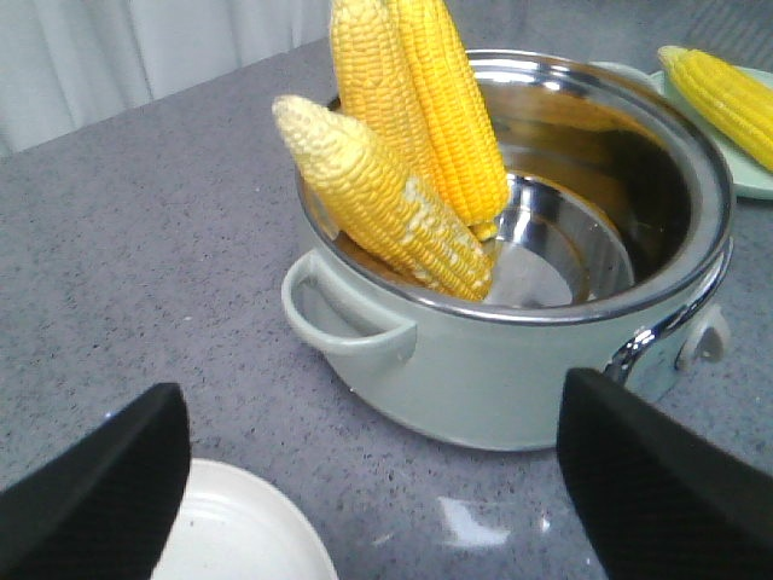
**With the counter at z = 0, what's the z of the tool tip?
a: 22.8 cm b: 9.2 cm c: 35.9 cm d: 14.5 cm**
a: 22.8 cm

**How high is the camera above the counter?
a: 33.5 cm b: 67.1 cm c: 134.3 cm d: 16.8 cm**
a: 33.5 cm

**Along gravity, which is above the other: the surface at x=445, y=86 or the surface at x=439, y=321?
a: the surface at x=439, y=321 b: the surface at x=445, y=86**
b: the surface at x=445, y=86

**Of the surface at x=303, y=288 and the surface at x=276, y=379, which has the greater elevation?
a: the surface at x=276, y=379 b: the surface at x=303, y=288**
b: the surface at x=303, y=288

